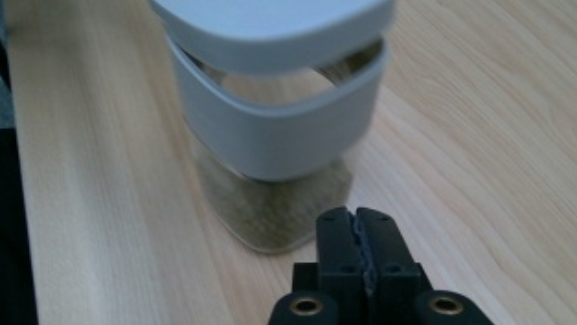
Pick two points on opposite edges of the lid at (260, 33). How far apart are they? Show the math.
Real size: about 7.2 cm
Endpoints: (169, 33), (381, 33)
Size in pixels = 381 - 169 = 212 px
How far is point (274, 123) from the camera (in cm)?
13.8
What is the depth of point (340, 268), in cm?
8.2
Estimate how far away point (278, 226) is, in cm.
20.8
